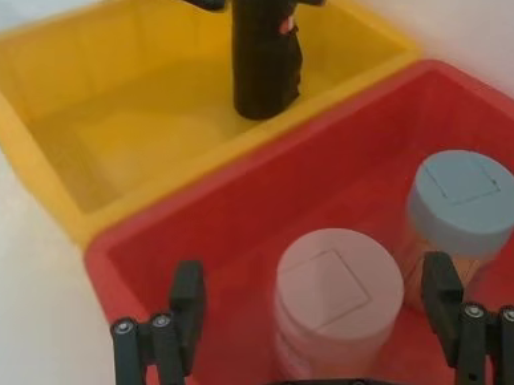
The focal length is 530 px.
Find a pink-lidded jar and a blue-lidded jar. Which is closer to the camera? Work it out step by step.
Pink-lidded jar: pixel (340, 294), depth ≈ 20.0 cm
Blue-lidded jar: pixel (464, 201), depth ≈ 23.6 cm
Compare the depths: 20.0 < 23.6
Closer to the camera: pink-lidded jar
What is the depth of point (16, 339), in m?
0.27
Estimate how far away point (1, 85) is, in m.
0.34
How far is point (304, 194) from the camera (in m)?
0.31
